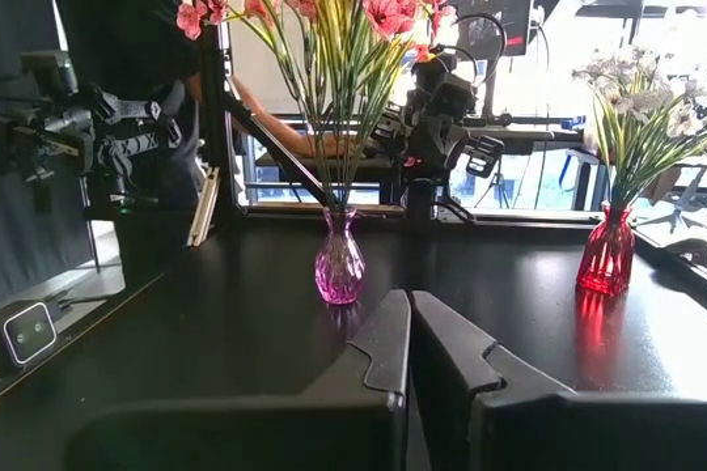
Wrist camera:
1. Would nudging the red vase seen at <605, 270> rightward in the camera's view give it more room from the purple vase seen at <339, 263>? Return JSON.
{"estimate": "yes"}
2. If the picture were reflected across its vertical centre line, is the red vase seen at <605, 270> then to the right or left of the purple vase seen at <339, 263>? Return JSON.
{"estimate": "left"}
